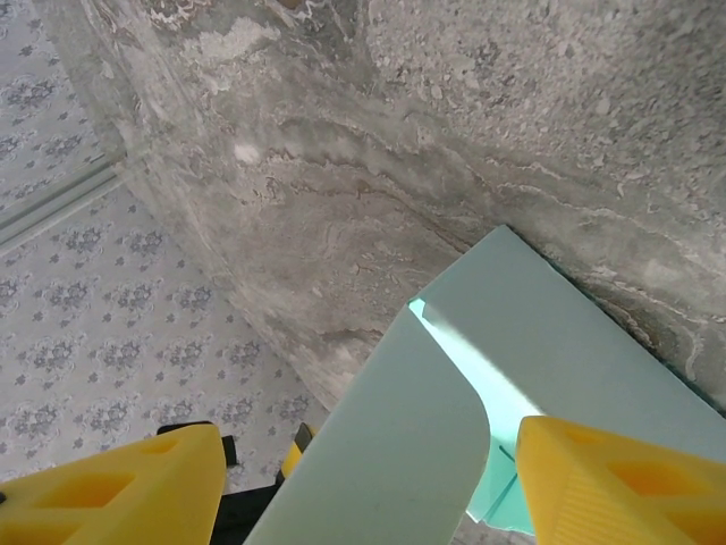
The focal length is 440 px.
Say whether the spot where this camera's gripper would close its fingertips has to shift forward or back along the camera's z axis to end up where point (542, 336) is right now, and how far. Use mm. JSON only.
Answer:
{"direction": "forward", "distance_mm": 32}

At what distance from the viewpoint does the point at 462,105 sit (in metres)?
0.122

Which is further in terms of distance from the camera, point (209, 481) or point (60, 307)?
point (60, 307)

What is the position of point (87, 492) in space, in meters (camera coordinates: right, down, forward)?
(-0.045, 0.035, 0.071)

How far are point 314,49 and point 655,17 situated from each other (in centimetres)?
10.4

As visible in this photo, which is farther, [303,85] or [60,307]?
[60,307]

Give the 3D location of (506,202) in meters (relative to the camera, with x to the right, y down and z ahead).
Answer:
(0.043, -0.021, 0.133)

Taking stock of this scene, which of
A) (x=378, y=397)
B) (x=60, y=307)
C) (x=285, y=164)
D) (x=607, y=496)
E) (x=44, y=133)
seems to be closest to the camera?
(x=607, y=496)

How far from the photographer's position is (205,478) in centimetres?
8.5

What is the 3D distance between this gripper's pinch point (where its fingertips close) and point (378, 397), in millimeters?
22

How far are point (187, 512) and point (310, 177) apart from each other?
16.3 cm

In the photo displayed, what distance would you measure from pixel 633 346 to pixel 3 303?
0.754 meters

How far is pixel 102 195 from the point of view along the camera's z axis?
68.1cm

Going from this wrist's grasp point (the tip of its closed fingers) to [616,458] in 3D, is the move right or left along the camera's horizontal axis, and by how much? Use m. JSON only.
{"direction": "right", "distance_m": 0.040}

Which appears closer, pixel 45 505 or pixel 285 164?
pixel 45 505

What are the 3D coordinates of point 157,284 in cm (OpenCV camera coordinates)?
(-31.7, 1.7, 67.5)

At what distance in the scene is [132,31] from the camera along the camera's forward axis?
0.254 meters

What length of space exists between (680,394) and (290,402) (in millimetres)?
621

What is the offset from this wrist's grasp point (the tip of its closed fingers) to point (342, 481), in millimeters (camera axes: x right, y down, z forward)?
(-6, 15, 13)

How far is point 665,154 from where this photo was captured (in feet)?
0.302

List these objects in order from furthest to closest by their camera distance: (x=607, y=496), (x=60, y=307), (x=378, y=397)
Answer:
(x=60, y=307) > (x=378, y=397) > (x=607, y=496)

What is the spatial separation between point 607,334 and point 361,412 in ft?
0.249

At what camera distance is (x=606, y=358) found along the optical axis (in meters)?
0.125

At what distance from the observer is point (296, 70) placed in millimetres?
165

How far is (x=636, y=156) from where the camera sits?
0.097 metres

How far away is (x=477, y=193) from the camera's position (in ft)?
0.460

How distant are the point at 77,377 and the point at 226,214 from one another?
1.410 ft
